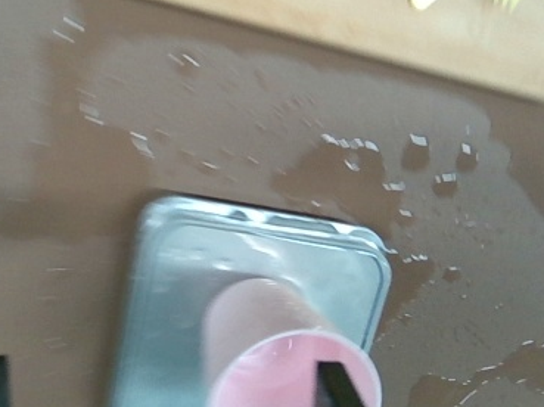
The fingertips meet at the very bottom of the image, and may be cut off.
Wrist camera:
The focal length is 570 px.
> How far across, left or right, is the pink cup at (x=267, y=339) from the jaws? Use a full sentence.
The TCP must translate sideways to align with the pink cup, by 39 millimetres right.
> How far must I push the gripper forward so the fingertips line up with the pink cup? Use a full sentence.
The pink cup lies ahead of the gripper tips, along the gripper axis, by 68 millimetres.
